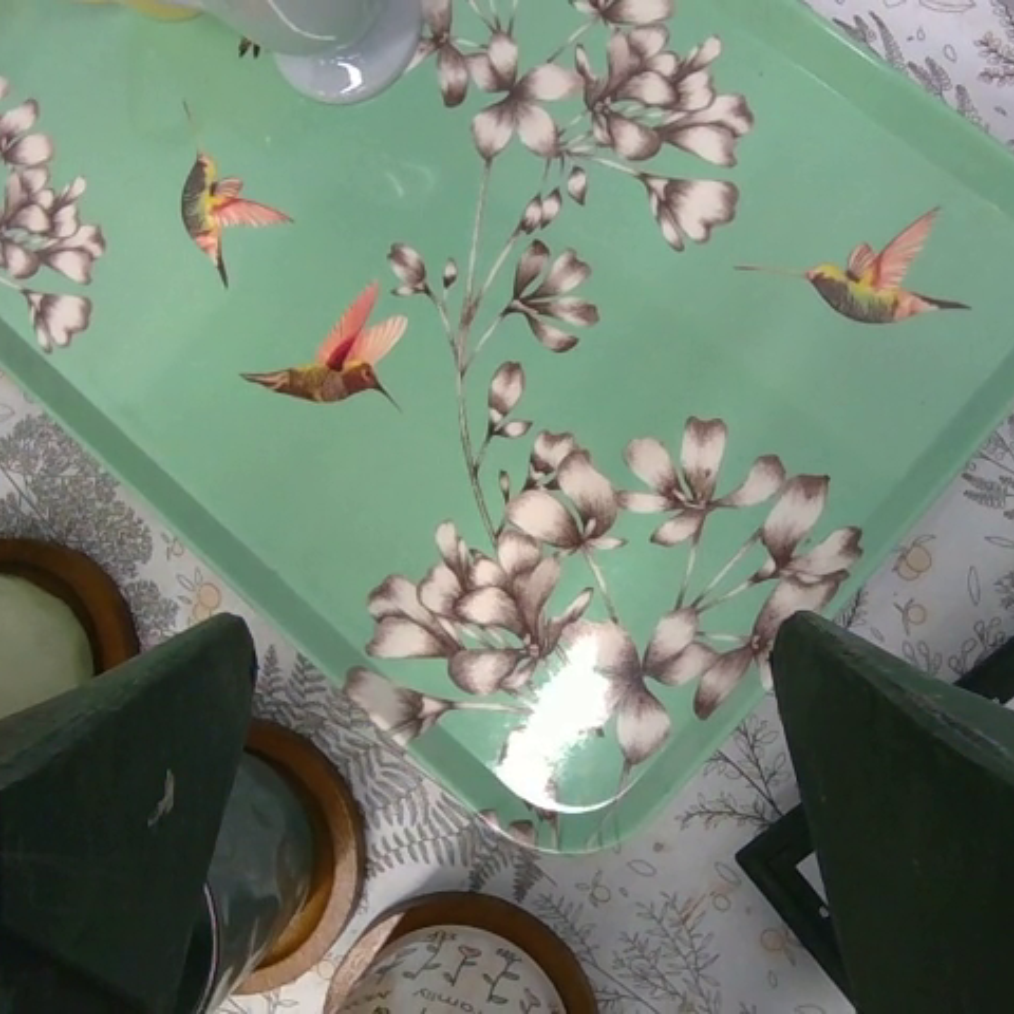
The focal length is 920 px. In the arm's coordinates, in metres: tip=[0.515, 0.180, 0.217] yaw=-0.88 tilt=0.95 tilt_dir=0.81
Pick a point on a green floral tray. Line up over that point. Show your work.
Green floral tray: pixel (531, 444)
Where the gripper would land: (605, 600)
Offset right in the image ≈ -0.028 m
Offset up in the image ≈ 0.060 m
Image right, in the arm's axes = (cos(yaw), sin(yaw)) = (cos(-0.88), sin(-0.88)) = (0.637, -0.771)
Image up, in the arm's axes = (-sin(yaw), cos(yaw)) = (0.771, 0.637)
Move = offset right * image right + offset up * image up = -0.028 * (0.637, -0.771) + 0.060 * (0.771, 0.637) = (0.028, 0.060) m
Target = tip + move = (0.515, 0.180) + (0.028, 0.060) = (0.543, 0.240) m
Length of the move = sqrt(0.028^2 + 0.060^2) = 0.066 m
Lined up to begin with (within 0.02 m)? 0.066 >= 0.02, so no
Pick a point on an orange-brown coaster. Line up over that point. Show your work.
Orange-brown coaster: pixel (58, 569)
Where the gripper would land: (605, 600)
Offset right in the image ≈ -0.231 m
Offset up in the image ≈ 0.012 m
Image right, in the arm's axes = (cos(yaw), sin(yaw)) = (cos(-0.88), sin(-0.88)) = (0.637, -0.771)
Image up, in the arm's axes = (-sin(yaw), cos(yaw)) = (0.771, 0.637)
Move = offset right * image right + offset up * image up = -0.231 * (0.637, -0.771) + 0.012 * (0.771, 0.637) = (-0.138, 0.186) m
Target = tip + move = (0.515, 0.180) + (-0.138, 0.186) = (0.377, 0.366) m
Length of the move = sqrt((-0.138)^2 + 0.186^2) = 0.232 m
Lined up to begin with (within 0.02 m)? 0.232 >= 0.02, so no
